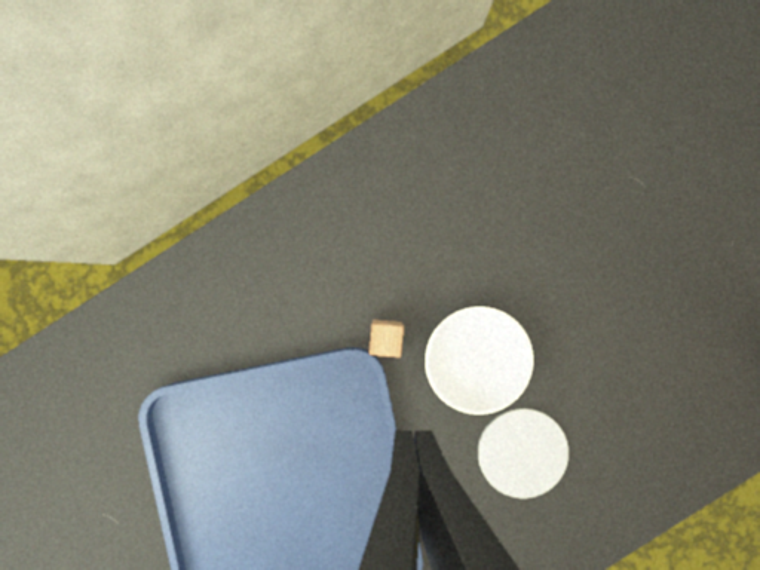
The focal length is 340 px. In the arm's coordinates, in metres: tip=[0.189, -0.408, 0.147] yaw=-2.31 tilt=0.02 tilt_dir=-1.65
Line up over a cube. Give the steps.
Cube: pixel (386, 337)
Spot straight below the gripper: (390, 340)
Offset right in the picture ≈ -0.003 m
Offset up in the picture ≈ 0.002 m
Picture right, in the arm's axes = (cos(yaw), sin(yaw)) = (cos(-2.31), sin(-2.31)) = (-0.674, -0.739)
Picture up, in the arm's axes = (-sin(yaw), cos(yaw)) = (0.739, -0.674)
Move = offset right × picture right + offset up × picture up = -0.003 × (-0.674, -0.739) + 0.002 × (0.739, -0.674) = (0.004, 0.001) m
Target = tip + move = (0.189, -0.408) + (0.004, 0.001) = (0.193, -0.407) m
Distance to move = √(0.004² + 0.001²) = 0.004 m
Lined up already (within 0.02 m)? 0.004 < 0.02, so yes
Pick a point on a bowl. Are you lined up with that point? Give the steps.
Bowl: pixel (478, 361)
Spot straight below the gripper: (390, 340)
Offset right in the picture ≈ 0.097 m
Offset up in the picture ≈ -0.028 m
Picture right, in the arm's axes = (cos(yaw), sin(yaw)) = (cos(-2.31), sin(-2.31)) = (-0.674, -0.739)
Picture up, in the arm's axes = (-sin(yaw), cos(yaw)) = (0.739, -0.674)
Move = offset right × picture right + offset up × picture up = 0.097 × (-0.674, -0.739) + (-0.028) × (0.739, -0.674) = (-0.086, -0.053) m
Target = tip + move = (0.189, -0.408) + (-0.086, -0.053) = (0.103, -0.461) m
Distance to move = √((-0.086)² + (-0.053)²) = 0.101 m
Lined up (within 0.02 m)? 0.101 ≥ 0.02, so no
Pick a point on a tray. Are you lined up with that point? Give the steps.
Tray: pixel (272, 463)
Spot straight below the gripper: (390, 340)
Offset right in the picture ≈ -0.128 m
Offset up in the picture ≈ -0.141 m
Picture right, in the arm's axes = (cos(yaw), sin(yaw)) = (cos(-2.31), sin(-2.31)) = (-0.674, -0.739)
Picture up, in the arm's axes = (-sin(yaw), cos(yaw)) = (0.739, -0.674)
Move = offset right × picture right + offset up × picture up = -0.128 × (-0.674, -0.739) + (-0.141) × (0.739, -0.674) = (-0.018, 0.190) m
Target = tip + move = (0.189, -0.408) + (-0.018, 0.190) = (0.171, -0.218) m
Distance to move = √((-0.018)² + 0.190²) = 0.191 m
Lined up (within 0.02 m)? 0.191 ≥ 0.02, so no
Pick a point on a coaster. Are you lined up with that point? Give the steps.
Coaster: pixel (523, 453)
Spot straight below the gripper: (390, 340)
Offset right in the picture ≈ 0.146 m
Offset up in the picture ≈ -0.129 m
Picture right, in the arm's axes = (cos(yaw), sin(yaw)) = (cos(-2.31), sin(-2.31)) = (-0.674, -0.739)
Picture up, in the arm's axes = (-sin(yaw), cos(yaw)) = (0.739, -0.674)
Move = offset right × picture right + offset up × picture up = 0.146 × (-0.674, -0.739) + (-0.129) × (0.739, -0.674) = (-0.194, -0.021) m
Target = tip + move = (0.189, -0.408) + (-0.194, -0.021) = (-0.005, -0.429) m
Distance to move = √((-0.194)² + (-0.021)²) = 0.195 m
Lined up (within 0.02 m)? 0.195 ≥ 0.02, so no
